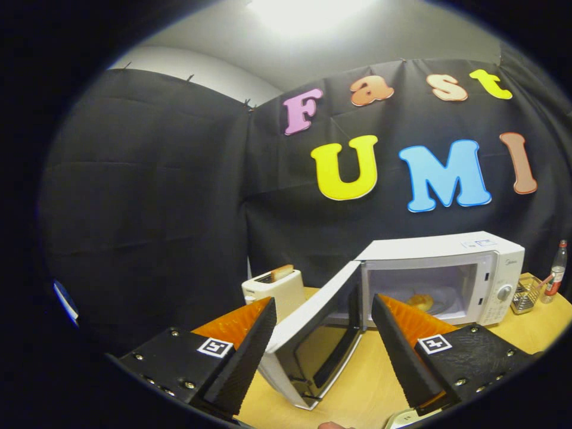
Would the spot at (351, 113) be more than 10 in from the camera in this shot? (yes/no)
yes

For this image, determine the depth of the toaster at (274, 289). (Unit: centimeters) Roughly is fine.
approximately 51 cm

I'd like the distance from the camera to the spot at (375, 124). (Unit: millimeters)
approximately 718 mm

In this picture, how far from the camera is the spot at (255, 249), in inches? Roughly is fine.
approximately 41 in

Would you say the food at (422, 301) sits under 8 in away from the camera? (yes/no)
no

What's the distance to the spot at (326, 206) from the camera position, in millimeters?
approximately 839 mm

